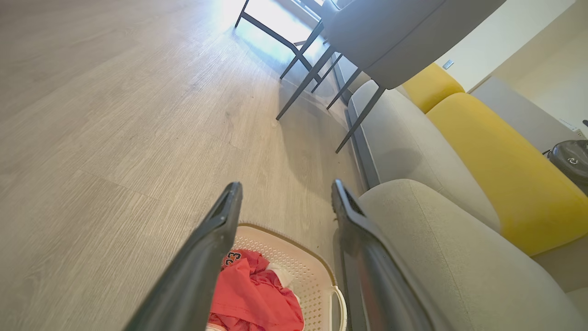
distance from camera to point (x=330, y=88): 1937 mm.
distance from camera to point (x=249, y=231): 495 mm.
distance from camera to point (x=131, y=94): 722 mm.
